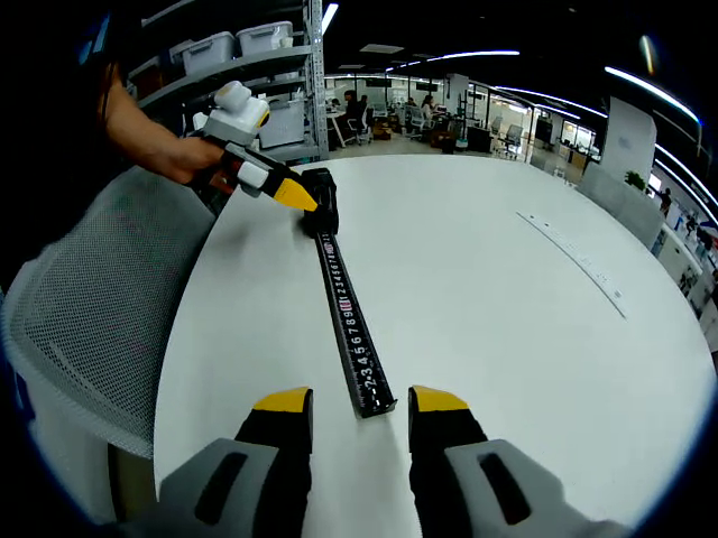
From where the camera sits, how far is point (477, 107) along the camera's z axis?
4218 millimetres

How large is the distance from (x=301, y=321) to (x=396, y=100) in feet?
21.253

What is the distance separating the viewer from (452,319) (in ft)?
0.692

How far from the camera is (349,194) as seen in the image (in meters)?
0.435

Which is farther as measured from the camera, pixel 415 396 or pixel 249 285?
pixel 249 285

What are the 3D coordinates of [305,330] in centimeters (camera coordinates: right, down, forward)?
(-5.2, 4.8, 20.8)

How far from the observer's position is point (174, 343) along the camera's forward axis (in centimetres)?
18.7

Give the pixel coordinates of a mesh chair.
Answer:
[79,325]

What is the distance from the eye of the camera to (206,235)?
0.376 m

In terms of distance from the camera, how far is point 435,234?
0.321m

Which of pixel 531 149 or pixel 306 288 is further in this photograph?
pixel 531 149

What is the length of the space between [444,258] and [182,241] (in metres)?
0.401

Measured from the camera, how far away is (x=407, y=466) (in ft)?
0.389

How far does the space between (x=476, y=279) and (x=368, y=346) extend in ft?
0.504

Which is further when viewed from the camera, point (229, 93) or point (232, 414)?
point (229, 93)

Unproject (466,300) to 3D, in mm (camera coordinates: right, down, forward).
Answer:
(106, 25, 228)

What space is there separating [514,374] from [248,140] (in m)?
0.384

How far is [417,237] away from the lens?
12.47 inches
